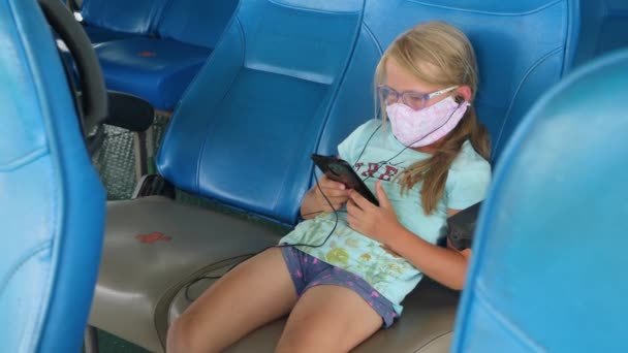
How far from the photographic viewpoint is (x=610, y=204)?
1.63ft

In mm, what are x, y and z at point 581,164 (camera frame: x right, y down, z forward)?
(179, -8, 505)

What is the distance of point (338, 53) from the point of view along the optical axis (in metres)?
1.84

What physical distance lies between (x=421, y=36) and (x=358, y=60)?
32cm

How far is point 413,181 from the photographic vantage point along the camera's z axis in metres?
1.46

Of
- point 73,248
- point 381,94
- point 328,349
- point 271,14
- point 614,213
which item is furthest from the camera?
point 271,14

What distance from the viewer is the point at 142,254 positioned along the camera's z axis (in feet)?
5.38

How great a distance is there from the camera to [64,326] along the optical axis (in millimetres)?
822

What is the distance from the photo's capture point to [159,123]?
3.32 meters

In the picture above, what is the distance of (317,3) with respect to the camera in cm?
192

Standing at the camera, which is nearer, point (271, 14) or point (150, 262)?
point (150, 262)

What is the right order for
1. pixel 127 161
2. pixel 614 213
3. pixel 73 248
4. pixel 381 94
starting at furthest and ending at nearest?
1. pixel 127 161
2. pixel 381 94
3. pixel 73 248
4. pixel 614 213

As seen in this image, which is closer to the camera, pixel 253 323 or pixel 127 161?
pixel 253 323

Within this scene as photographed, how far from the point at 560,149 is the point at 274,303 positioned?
958 mm

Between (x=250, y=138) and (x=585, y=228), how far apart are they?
141cm

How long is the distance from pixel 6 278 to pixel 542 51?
1083 millimetres

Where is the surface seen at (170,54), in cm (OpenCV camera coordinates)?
(-58, -50, 306)

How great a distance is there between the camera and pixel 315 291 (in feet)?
4.42

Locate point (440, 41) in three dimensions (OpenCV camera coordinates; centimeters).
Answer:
(25, -26, 147)

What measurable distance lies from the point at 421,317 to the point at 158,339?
50cm

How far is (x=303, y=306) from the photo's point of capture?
52.1 inches

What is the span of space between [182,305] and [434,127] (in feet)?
1.98

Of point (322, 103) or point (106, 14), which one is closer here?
point (322, 103)
